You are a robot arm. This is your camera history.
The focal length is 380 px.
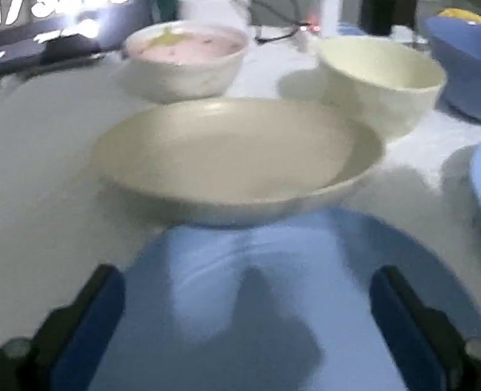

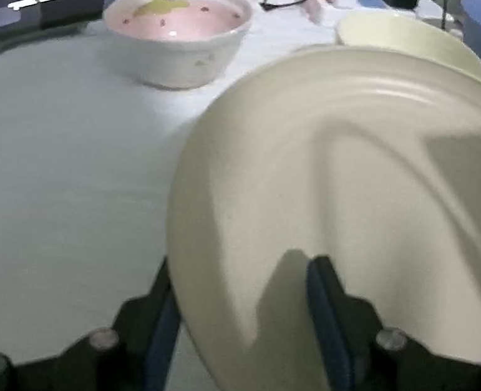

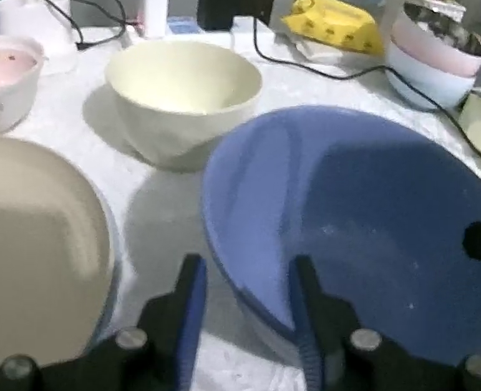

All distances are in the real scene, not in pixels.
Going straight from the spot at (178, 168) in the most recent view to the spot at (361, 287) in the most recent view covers 0.154 meters.
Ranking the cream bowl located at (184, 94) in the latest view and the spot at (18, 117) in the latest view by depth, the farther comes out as the cream bowl located at (184, 94) in the latest view.
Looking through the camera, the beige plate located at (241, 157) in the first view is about 0.294 meters away.
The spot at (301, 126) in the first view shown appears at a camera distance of 0.316 meters.
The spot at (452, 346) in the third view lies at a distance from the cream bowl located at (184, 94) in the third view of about 0.287 meters.
